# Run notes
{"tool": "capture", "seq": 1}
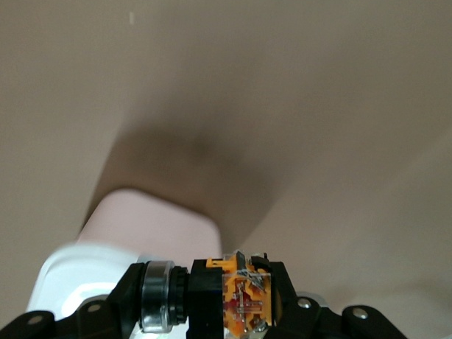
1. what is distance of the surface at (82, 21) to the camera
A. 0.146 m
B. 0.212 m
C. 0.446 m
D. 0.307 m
D
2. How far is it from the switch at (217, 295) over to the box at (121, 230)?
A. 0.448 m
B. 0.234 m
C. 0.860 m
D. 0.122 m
B
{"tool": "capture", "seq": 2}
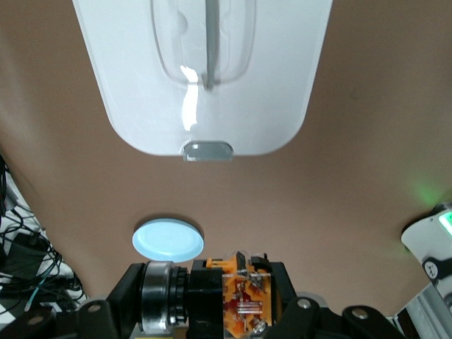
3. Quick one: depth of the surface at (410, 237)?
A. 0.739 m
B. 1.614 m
A
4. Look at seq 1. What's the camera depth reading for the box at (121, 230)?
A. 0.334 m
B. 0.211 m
A
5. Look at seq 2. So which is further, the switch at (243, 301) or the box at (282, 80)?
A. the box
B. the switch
A
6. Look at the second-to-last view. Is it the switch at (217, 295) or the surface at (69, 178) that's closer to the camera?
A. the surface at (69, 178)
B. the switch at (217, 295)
B
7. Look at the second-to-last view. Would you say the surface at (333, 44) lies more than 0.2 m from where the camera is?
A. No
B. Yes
B
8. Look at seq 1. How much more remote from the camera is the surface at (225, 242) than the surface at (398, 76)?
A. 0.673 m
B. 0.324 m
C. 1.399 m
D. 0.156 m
D
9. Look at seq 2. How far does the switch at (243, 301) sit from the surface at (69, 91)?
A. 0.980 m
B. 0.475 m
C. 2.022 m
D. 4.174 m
B
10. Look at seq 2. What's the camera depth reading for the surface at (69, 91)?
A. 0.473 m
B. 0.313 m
A
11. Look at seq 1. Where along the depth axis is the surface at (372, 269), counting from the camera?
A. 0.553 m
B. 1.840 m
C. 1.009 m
A
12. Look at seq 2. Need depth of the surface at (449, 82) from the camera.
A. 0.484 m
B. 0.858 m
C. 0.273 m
A
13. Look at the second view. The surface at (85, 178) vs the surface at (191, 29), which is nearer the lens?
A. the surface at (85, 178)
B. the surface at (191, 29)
B
